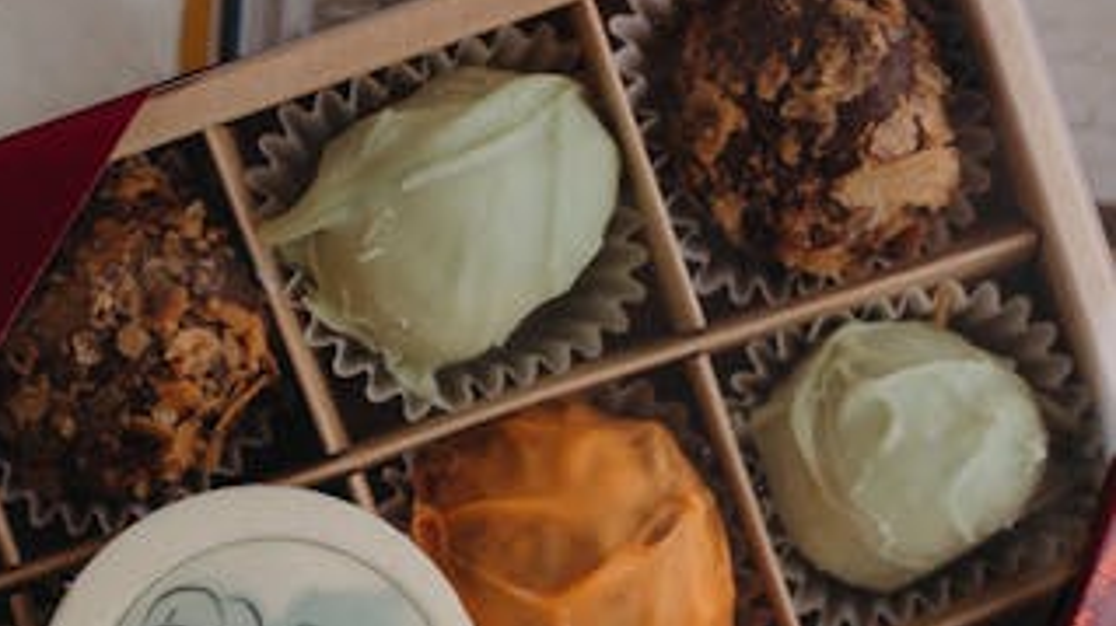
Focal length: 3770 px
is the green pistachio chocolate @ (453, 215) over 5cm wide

No.

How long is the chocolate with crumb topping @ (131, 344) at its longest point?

3.8cm.

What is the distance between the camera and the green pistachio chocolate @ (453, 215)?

40.8cm.

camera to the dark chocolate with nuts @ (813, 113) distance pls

41.0cm.

